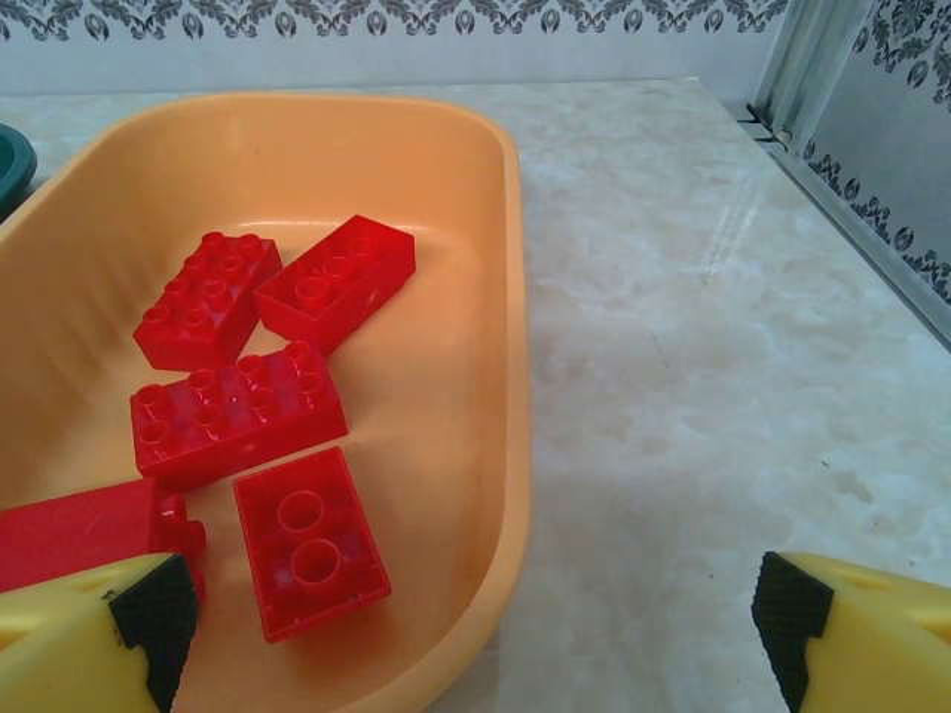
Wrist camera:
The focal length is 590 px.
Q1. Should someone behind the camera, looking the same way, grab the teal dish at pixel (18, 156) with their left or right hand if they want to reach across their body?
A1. Right.

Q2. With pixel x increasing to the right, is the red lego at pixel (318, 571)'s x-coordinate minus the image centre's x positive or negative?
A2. Negative.

